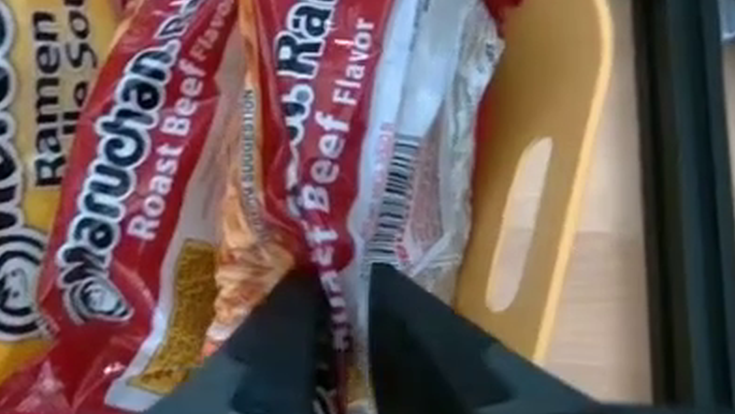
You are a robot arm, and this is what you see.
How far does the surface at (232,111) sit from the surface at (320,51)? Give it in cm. 2.9 centimeters
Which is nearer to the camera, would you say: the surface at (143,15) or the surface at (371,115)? the surface at (371,115)
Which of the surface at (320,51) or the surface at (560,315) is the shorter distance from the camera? the surface at (320,51)
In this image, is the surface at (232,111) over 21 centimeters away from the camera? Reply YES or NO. NO
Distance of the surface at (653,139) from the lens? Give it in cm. 25.0 centimeters
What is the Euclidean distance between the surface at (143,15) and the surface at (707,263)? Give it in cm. 21.0 centimeters
